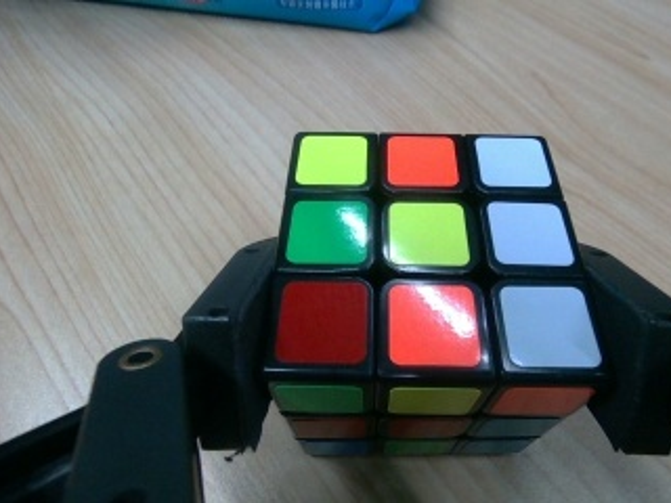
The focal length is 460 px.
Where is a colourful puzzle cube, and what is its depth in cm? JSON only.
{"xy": [433, 357], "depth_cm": 6.3}
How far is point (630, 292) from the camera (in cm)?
7.0
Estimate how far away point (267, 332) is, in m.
0.069
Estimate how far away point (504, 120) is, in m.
0.190
